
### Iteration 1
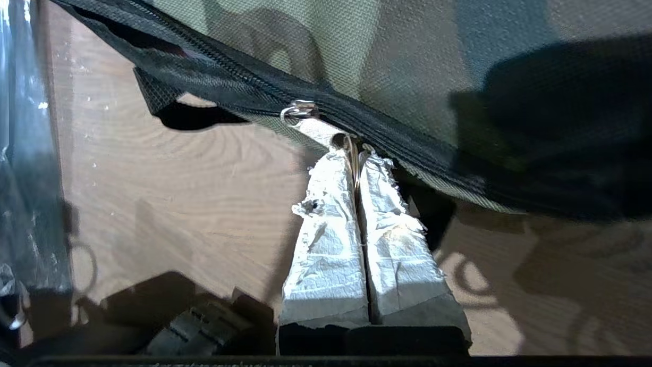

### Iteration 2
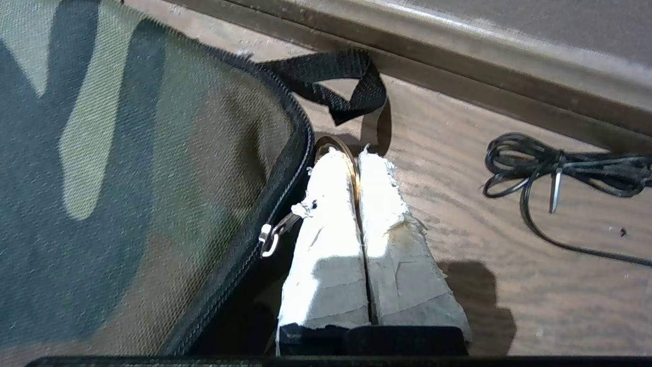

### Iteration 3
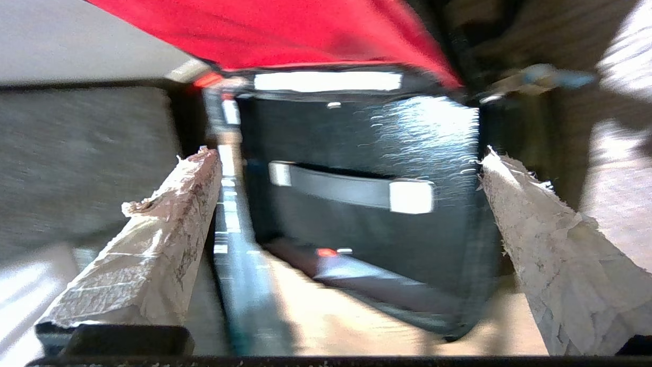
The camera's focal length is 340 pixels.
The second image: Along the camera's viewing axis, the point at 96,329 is 0.123 meters out.
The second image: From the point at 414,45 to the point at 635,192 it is 0.205 meters.
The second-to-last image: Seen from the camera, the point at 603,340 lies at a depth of 0.247 meters.
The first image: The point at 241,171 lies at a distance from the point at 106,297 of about 0.333 meters.
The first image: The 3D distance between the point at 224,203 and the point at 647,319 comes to 0.368 meters.
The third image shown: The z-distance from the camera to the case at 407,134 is 0.266 meters.
